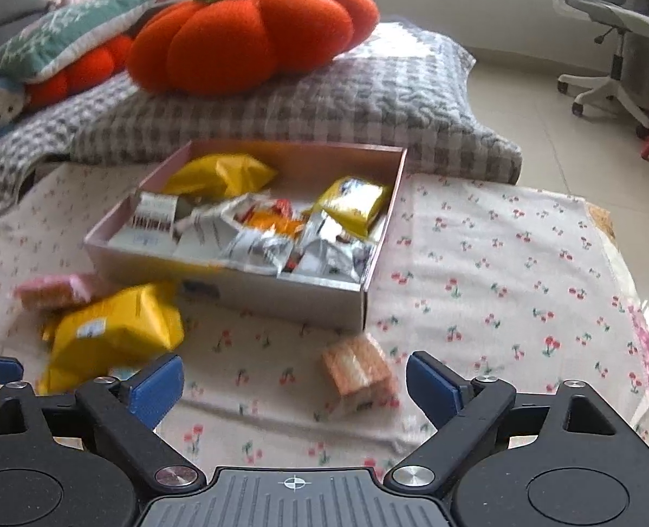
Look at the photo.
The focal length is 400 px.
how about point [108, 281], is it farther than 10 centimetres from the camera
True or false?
True.

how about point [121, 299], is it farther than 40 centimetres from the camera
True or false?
False.

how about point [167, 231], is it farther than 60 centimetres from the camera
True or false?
False.

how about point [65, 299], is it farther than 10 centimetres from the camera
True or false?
True.

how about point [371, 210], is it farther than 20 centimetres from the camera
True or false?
True.

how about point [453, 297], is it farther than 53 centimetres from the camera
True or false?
False.

